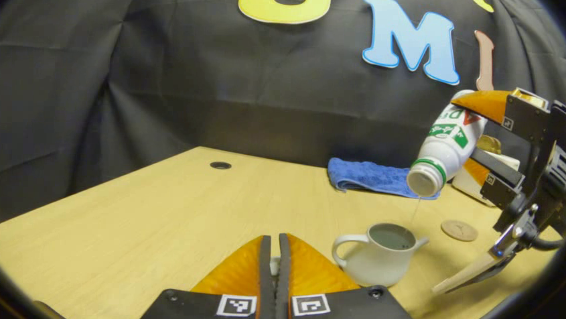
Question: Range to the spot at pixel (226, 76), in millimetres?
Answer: 622 mm

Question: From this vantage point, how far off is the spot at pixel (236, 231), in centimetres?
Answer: 29.3 cm

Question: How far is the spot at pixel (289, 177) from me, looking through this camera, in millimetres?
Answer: 583 mm

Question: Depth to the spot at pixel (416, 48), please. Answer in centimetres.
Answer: 55.2 cm

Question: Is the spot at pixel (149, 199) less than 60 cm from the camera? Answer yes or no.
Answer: yes

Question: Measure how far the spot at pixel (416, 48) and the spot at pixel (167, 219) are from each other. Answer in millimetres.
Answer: 905 mm

